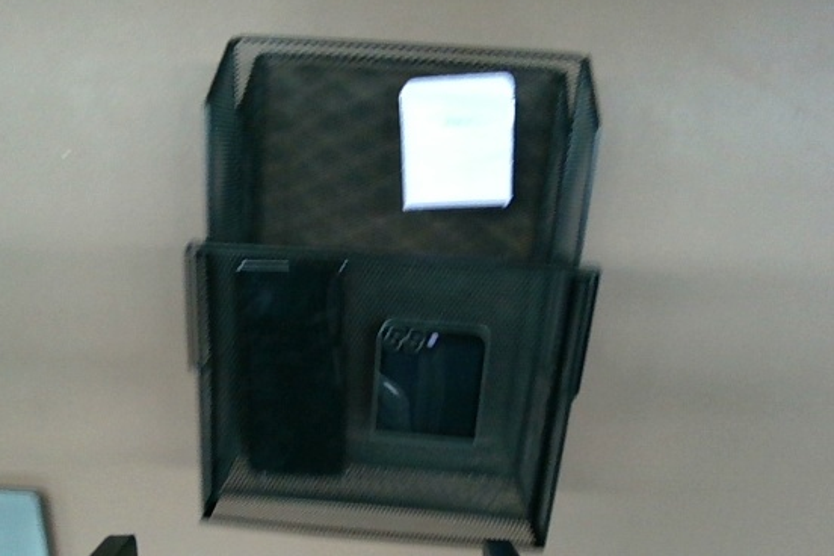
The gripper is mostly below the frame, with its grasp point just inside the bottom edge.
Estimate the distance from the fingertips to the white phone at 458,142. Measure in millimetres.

Distance from the claw tips to the white phone at 458,142 is estimated at 324 millimetres.

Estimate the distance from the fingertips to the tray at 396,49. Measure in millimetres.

Distance from the claw tips to the tray at 396,49 is estimated at 413 millimetres.

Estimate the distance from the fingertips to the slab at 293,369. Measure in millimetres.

Distance from the claw tips to the slab at 293,369 is estimated at 248 millimetres.

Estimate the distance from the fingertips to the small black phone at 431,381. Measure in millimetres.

Distance from the claw tips to the small black phone at 431,381 is estimated at 249 millimetres.

